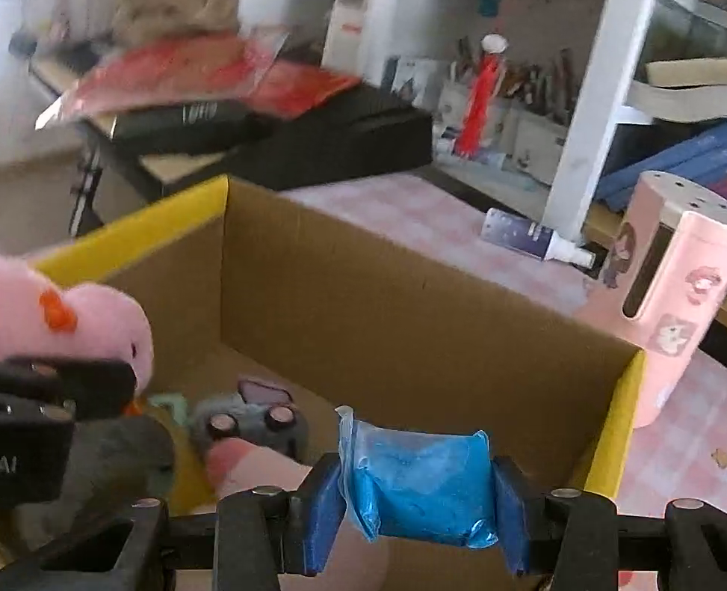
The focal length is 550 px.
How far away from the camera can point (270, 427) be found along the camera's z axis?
0.254m

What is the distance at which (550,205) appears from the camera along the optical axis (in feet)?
1.789

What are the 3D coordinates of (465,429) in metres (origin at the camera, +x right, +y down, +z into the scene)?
(0.053, 0.069, 0.280)

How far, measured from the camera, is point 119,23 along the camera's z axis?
0.978 meters

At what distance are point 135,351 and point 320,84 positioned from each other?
2.041 feet

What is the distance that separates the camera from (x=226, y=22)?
3.154 feet

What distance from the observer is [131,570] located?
0.212 ft

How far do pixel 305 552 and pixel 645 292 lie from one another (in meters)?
0.271

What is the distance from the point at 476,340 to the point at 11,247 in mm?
1960

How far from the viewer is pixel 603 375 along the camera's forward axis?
0.750ft

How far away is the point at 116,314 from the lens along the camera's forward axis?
167mm

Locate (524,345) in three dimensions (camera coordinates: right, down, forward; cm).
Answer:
(7.2, 2.2, 24.4)

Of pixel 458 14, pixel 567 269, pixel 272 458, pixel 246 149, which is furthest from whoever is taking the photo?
pixel 458 14

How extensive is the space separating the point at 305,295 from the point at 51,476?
0.208 meters

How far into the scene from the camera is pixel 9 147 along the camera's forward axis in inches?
81.51

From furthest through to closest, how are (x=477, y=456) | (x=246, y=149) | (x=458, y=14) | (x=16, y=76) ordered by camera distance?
(x=16, y=76) > (x=458, y=14) > (x=246, y=149) > (x=477, y=456)

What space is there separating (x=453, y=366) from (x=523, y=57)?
28.01 inches

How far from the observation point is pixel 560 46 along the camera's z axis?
2.485ft

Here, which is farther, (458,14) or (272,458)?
(458,14)

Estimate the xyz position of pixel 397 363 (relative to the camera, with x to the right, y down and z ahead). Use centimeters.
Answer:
(1.7, 3.5, 28.6)

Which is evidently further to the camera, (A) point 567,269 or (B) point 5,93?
(B) point 5,93

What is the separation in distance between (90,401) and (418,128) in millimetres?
611

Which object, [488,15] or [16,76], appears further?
[16,76]
